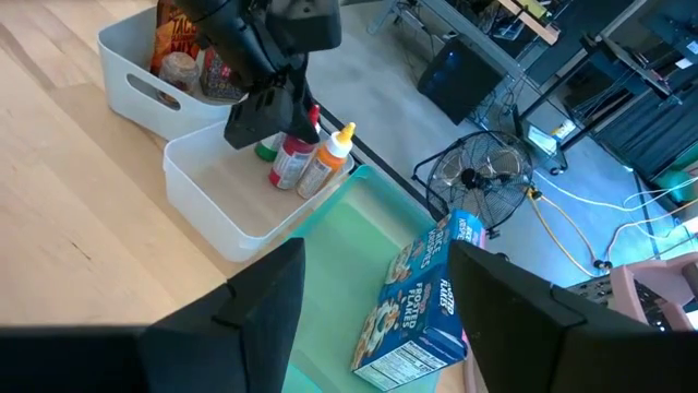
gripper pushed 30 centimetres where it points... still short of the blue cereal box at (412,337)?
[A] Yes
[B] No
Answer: [B] No
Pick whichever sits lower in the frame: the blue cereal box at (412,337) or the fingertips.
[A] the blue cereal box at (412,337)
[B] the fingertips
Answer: [A] the blue cereal box at (412,337)
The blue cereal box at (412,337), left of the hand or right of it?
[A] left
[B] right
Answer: [B] right
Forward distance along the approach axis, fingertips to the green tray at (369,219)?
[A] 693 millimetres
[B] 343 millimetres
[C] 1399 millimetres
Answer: [B] 343 millimetres
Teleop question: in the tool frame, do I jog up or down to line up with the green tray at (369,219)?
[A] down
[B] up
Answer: [A] down
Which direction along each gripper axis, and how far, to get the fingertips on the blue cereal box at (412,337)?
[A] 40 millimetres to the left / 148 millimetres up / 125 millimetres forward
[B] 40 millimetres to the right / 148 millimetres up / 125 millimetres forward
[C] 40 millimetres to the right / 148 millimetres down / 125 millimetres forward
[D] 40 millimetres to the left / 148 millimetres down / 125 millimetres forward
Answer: [C] 40 millimetres to the right / 148 millimetres down / 125 millimetres forward
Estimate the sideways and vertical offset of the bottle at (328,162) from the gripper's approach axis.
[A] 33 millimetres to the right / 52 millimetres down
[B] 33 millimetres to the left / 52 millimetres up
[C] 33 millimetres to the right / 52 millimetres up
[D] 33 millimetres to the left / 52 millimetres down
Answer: [D] 33 millimetres to the left / 52 millimetres down
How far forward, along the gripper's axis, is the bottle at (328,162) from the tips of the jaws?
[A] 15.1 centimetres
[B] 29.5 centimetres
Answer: [B] 29.5 centimetres
